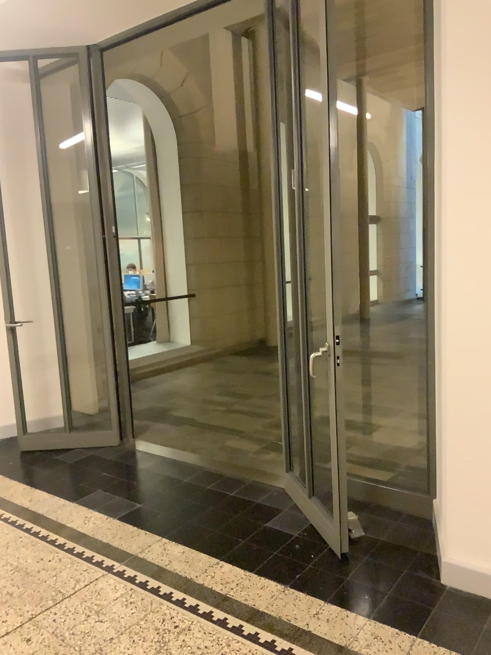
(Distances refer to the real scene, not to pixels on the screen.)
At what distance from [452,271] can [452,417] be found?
63cm

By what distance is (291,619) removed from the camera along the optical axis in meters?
2.27

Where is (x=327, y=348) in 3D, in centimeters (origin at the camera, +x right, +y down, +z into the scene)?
(39, 13, 257)

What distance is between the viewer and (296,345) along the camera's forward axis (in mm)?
3258

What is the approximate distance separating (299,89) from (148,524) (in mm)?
2527

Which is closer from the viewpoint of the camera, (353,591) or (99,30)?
(353,591)

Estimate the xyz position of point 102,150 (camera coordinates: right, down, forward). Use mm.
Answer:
(-1081, -1288, 4152)

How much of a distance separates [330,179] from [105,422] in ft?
10.0

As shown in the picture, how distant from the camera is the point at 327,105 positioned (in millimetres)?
2408

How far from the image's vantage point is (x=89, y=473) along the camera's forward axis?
3.85 m

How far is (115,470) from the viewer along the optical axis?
388 cm

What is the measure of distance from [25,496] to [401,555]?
7.76ft

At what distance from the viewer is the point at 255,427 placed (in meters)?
4.64

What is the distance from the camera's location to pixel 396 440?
13.4 ft

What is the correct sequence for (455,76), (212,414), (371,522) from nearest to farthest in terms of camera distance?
1. (455,76)
2. (371,522)
3. (212,414)

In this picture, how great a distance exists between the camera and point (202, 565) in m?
2.67

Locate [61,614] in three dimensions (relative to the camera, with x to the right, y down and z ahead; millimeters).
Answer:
(-797, 1278, 2375)

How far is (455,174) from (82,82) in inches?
119

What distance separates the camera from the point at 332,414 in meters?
2.61

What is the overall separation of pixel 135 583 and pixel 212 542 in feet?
1.54

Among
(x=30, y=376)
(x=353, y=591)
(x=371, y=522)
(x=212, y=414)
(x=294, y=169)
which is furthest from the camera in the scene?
(x=212, y=414)

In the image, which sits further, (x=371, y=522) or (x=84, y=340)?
(x=84, y=340)
